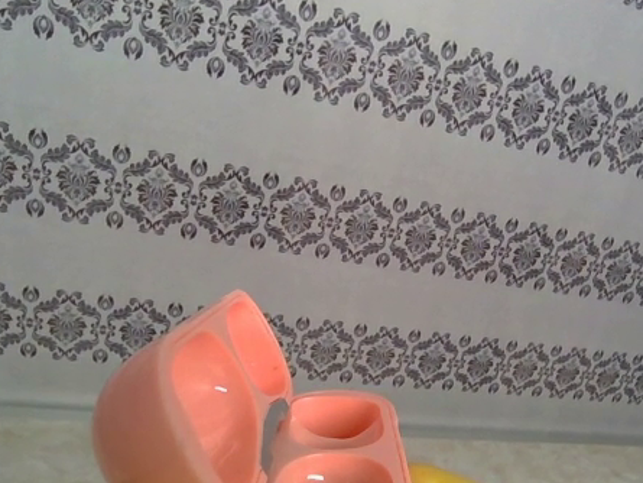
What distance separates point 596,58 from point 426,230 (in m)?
0.207

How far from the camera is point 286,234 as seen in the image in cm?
50.6

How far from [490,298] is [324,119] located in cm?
25.6

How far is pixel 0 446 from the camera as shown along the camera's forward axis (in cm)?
44.1

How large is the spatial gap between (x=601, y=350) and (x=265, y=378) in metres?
0.648

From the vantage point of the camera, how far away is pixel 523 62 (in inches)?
19.29

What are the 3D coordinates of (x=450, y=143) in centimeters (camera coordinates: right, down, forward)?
(11.3, -8.5, 50.5)

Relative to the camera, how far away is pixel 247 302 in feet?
0.335

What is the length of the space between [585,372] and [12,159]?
0.624m

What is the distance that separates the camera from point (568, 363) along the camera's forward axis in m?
0.640

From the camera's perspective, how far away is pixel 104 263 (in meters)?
0.480

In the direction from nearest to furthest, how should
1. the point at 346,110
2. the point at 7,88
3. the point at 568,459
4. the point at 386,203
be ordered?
the point at 7,88 → the point at 346,110 → the point at 386,203 → the point at 568,459

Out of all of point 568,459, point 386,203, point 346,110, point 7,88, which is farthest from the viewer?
point 568,459

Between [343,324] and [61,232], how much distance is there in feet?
0.868

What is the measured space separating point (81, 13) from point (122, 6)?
0.028m

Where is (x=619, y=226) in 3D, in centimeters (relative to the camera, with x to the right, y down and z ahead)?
(30.5, -1.5, 57.9)

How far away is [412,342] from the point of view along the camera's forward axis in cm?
58.1

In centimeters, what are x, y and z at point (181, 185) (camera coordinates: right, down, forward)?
(-11.4, -4.5, 46.9)

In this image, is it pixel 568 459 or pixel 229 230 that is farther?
pixel 568 459

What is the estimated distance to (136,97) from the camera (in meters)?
0.436

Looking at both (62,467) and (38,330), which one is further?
(38,330)

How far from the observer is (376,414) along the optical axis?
3.66 inches

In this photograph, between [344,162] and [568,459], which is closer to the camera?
[344,162]
